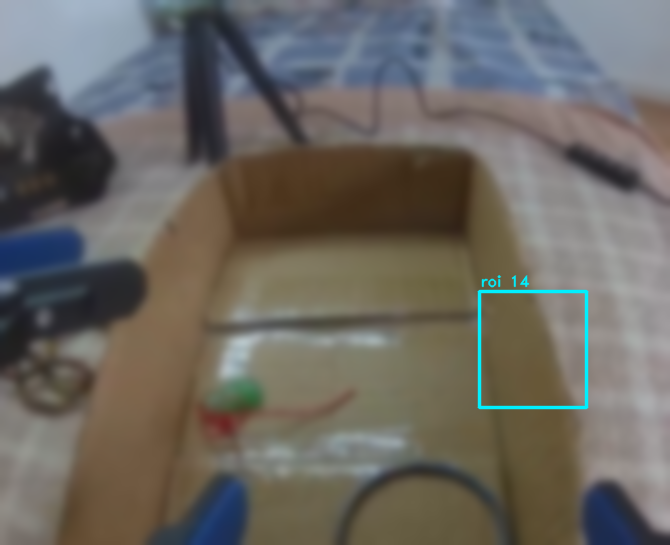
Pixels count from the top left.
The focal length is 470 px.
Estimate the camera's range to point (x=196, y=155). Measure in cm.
44.8 centimetres or so.

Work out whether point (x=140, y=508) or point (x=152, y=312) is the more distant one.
Point (x=152, y=312) is more distant.

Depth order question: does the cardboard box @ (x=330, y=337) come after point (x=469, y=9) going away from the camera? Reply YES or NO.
NO

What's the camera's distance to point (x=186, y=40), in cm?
Its depth is about 31.7 centimetres.

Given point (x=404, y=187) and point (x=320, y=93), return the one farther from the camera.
That's point (x=320, y=93).

